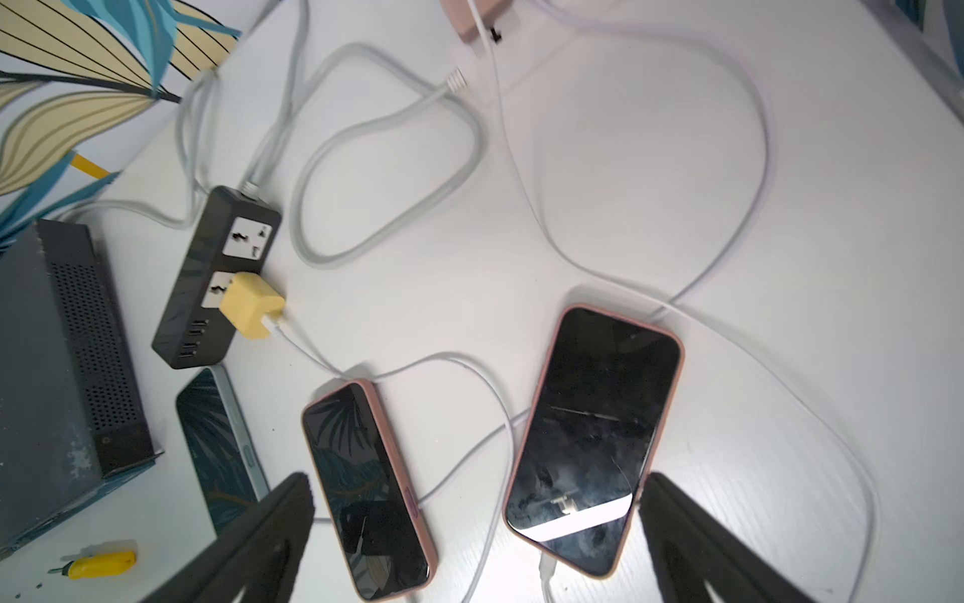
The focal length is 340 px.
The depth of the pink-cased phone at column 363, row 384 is 0.268 m.
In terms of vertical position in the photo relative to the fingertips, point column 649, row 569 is further down.
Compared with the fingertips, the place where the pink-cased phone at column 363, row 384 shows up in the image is higher.
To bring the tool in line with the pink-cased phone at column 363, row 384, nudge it left.
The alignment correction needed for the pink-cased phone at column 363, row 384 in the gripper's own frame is 0.090 m to the left and 0.089 m down.
